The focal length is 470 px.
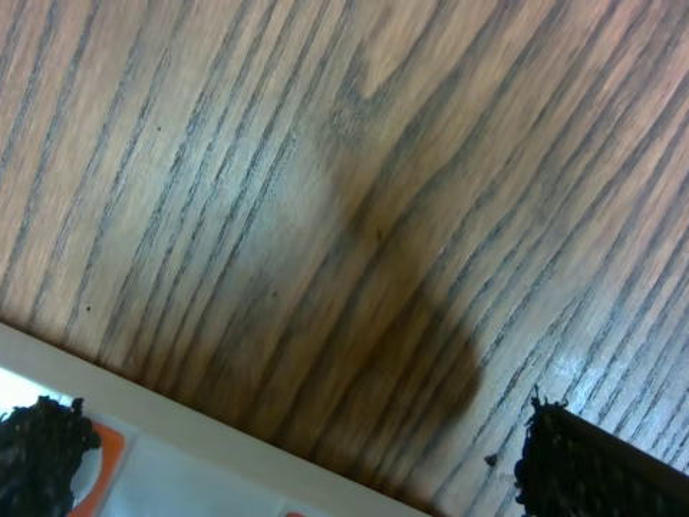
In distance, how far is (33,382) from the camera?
3.96 inches

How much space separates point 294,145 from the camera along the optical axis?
0.363ft

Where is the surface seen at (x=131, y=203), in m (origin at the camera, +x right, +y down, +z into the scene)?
(-0.053, -0.014, 0.112)

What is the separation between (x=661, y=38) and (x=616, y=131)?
21mm

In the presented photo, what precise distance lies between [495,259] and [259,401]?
2.71 inches

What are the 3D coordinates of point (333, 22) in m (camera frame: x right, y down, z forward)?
(-0.003, -0.055, 0.107)

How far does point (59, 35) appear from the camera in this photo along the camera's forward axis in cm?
10.7

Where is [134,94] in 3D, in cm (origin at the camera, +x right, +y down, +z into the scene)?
(-5.1, -4.0, 10.9)

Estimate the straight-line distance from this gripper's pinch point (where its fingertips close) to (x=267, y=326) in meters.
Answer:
0.030

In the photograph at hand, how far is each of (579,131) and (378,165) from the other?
0.046 metres

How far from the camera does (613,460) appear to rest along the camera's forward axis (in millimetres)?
74

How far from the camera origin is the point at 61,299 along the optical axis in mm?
115

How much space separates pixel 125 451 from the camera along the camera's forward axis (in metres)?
0.100

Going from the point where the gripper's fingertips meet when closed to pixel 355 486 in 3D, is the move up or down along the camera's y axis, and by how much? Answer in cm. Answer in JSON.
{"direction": "down", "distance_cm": 2.3}

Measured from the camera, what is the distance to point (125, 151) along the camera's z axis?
0.110 m

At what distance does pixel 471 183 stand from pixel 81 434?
10.4cm

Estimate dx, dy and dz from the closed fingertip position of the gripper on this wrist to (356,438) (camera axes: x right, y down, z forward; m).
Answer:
(0.011, 0.012, 0.025)

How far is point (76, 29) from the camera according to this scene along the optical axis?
0.349 ft

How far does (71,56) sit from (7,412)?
0.085 metres

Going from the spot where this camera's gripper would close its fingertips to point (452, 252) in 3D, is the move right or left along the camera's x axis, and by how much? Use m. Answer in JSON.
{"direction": "right", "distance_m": 0.034}

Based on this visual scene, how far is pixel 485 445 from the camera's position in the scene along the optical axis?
120 mm

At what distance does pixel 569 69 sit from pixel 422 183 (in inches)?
1.60
